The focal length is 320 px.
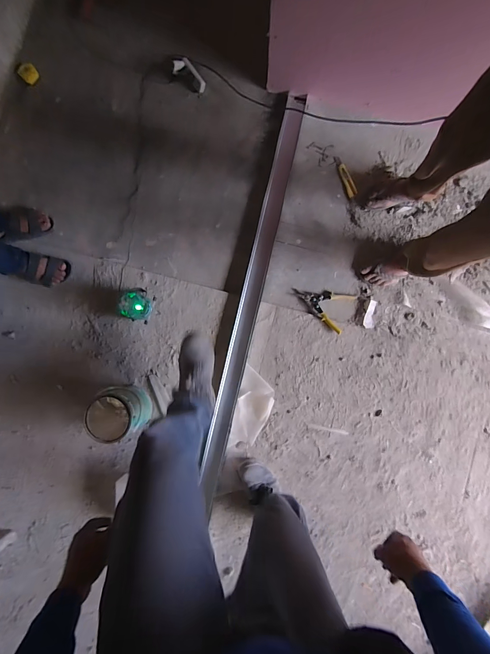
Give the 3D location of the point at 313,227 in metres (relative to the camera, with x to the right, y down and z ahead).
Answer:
(0.273, -0.396, 1.250)

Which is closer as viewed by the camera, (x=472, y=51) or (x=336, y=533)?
(x=472, y=51)

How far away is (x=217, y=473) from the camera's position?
1167mm

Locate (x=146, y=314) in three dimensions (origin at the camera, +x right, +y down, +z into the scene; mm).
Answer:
(-381, -47, 1220)

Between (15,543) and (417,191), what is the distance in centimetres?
190.3

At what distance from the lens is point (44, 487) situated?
121.8 cm

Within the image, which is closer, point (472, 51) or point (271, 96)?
point (472, 51)

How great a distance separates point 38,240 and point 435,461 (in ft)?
5.741

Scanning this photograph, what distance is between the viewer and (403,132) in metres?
1.229

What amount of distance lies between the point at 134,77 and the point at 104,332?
1.130 meters

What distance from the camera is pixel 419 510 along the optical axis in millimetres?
1176

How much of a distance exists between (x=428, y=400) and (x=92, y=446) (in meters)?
1.288

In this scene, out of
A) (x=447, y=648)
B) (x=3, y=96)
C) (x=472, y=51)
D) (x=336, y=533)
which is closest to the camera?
(x=447, y=648)

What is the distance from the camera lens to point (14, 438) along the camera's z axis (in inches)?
48.12

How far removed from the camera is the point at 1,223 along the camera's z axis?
1210 mm

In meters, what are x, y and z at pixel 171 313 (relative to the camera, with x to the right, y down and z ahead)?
(-0.288, -0.055, 1.233)

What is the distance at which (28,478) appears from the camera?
121.4 cm

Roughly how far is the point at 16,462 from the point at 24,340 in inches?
18.64

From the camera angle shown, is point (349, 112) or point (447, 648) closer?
point (447, 648)

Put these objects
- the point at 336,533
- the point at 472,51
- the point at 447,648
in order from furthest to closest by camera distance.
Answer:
the point at 336,533 > the point at 472,51 > the point at 447,648

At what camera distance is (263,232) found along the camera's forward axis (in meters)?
1.234

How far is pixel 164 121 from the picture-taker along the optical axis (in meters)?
1.291

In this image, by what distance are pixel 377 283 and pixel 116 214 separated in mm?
1076
